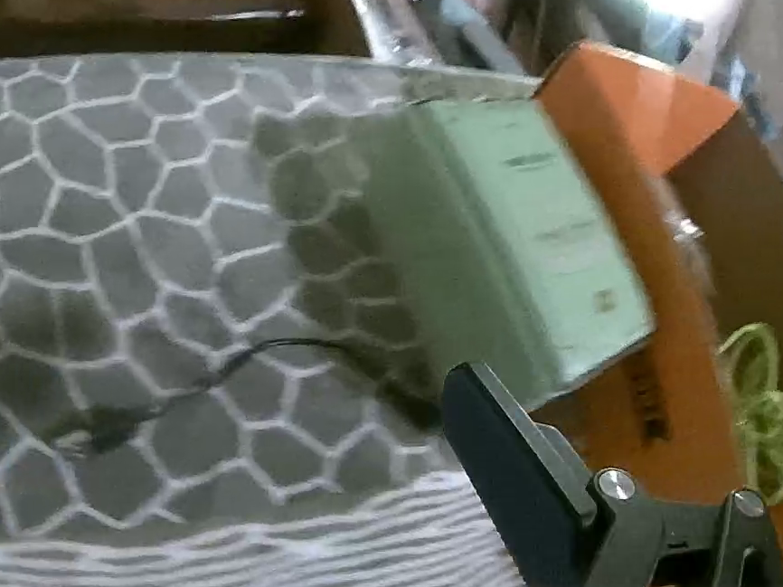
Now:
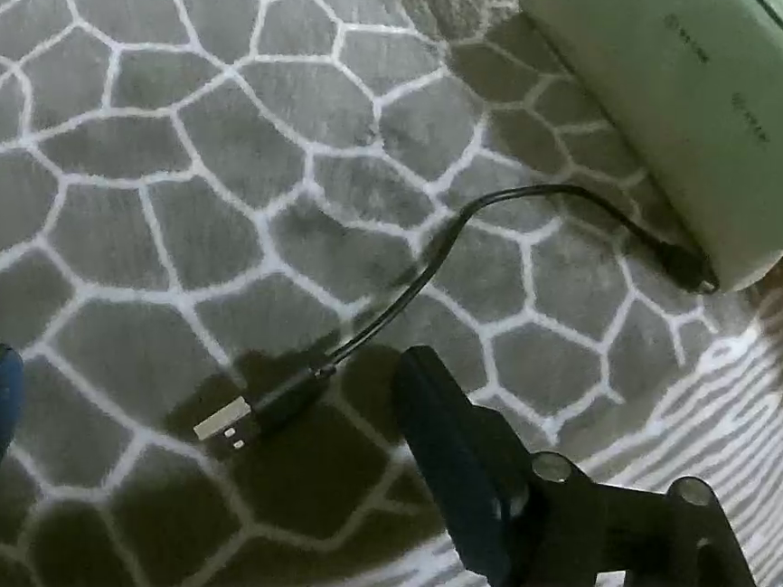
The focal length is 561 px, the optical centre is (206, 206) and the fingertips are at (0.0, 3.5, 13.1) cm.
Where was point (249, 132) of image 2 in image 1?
[129, 267]
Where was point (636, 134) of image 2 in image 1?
[414, 315]
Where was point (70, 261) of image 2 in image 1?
[2, 327]
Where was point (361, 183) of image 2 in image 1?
[192, 315]
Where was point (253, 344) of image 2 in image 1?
[99, 400]
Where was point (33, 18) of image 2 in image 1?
[7, 139]
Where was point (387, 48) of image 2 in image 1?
[242, 220]
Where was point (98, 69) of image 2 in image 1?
[42, 195]
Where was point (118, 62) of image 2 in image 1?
[57, 194]
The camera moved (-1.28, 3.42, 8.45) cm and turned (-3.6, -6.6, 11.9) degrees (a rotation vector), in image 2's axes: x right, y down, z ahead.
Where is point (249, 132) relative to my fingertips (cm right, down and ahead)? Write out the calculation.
Same point in image 1: (129, 267)
Lens distortion: small
With the camera's turn undone = (129, 267) rotated by (3.6, 6.6, -11.9) degrees = (204, 239)
Shift in y = 239 − 132 = 107 px
Pixels from centre = 239 − 206 = 33 px
Depth = (focal length × move down − pixels from centre × move ahead) / shift = (561 × 3.42 − 33 × 8.45) / 107 = (1918.62 − 278.85) / 107 = 1639.77 / 107 = 15.3 cm
Right of the camera = (x − centre x) × depth / focal length = (249 − 206) × 15.3 / 561 = 1.2 cm
Down from the camera = (y − centre y) × depth / focal length = (132 − 206) × 15.3 / 561 = -2.0 cm
Offset = (right, down, depth) − fingertips = (1.2, -2.0, 15.3) − (0.0, 3.5, 13.1) = (1.2, -5.5, 2.2) cm
Is that point where the fingertips would close? no
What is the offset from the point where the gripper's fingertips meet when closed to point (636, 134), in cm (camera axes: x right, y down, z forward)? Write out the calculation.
Same point in image 1: (414, 315)
Lens distortion: too large to triangulate
Depth ≈ 14.0 cm
Right of the camera ≈ 13.9 cm
Down from the camera ≈ -2.3 cm
Offset = (right, down, depth) − fingertips = (13.9, -2.3, 14.0) − (0.0, 3.5, 13.1) = (13.9, -5.8, 0.9) cm
Is that point where the fingertips would close? no
